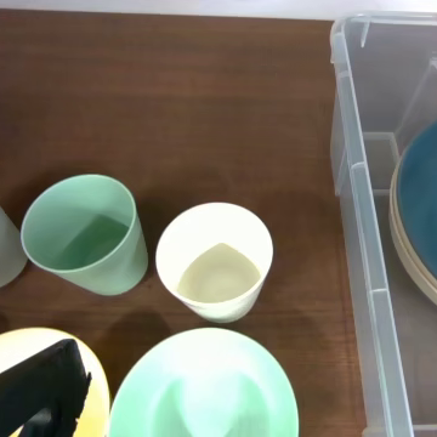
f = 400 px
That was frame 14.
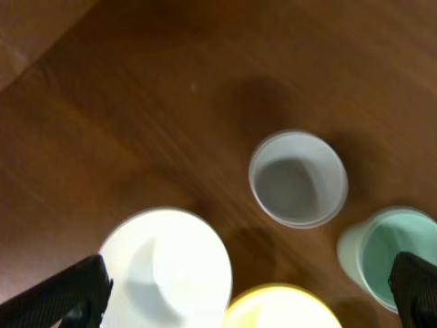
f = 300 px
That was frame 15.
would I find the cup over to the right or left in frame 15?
right

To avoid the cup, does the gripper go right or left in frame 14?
right

